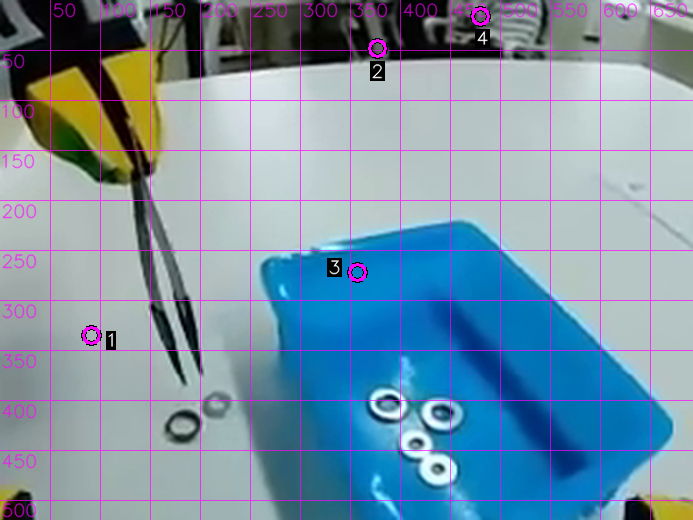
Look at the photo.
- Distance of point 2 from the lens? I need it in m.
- 2.325 m
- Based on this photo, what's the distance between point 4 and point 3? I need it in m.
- 2.211 m
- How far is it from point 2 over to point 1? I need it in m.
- 2.304 m
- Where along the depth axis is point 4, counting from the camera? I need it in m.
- 2.115 m
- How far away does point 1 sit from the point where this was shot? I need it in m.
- 0.281 m
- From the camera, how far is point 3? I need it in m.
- 0.278 m
